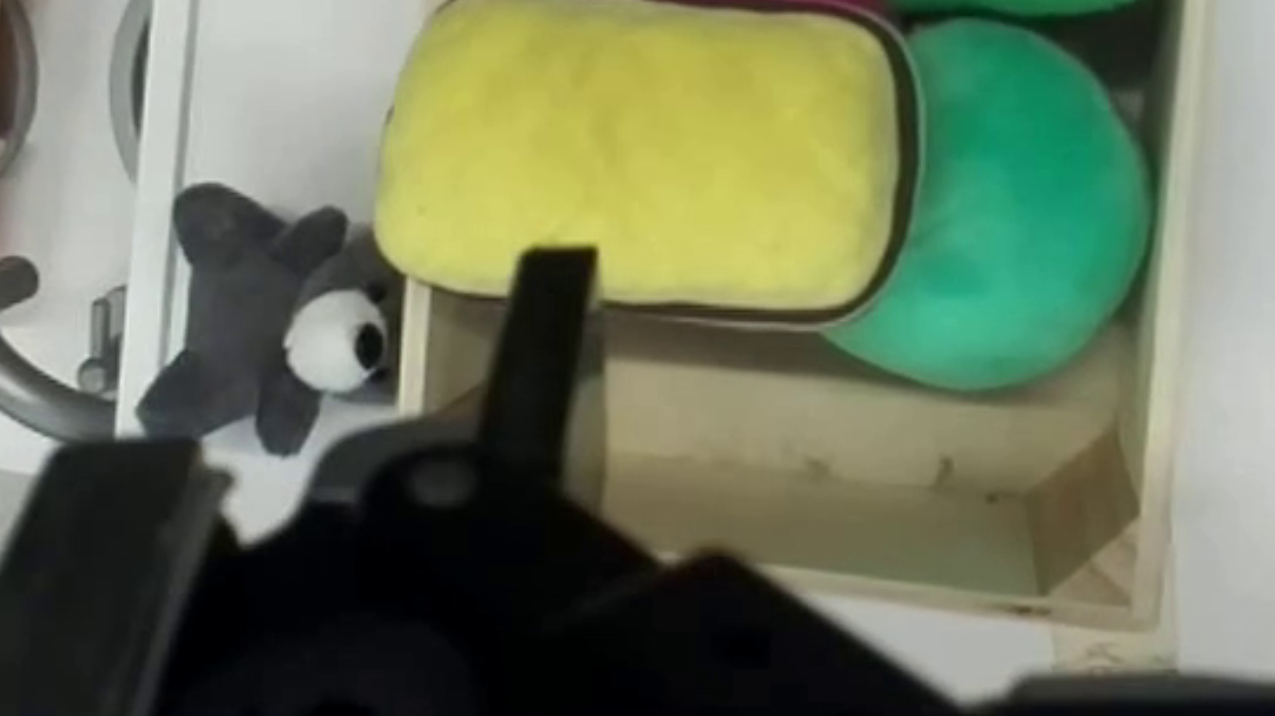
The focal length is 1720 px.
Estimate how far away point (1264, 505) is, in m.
0.337
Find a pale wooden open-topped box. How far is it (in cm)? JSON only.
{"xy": [973, 503], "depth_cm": 33.8}
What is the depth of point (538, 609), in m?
0.097
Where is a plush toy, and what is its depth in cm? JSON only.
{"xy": [285, 280], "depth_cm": 34.3}
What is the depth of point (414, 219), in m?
0.265
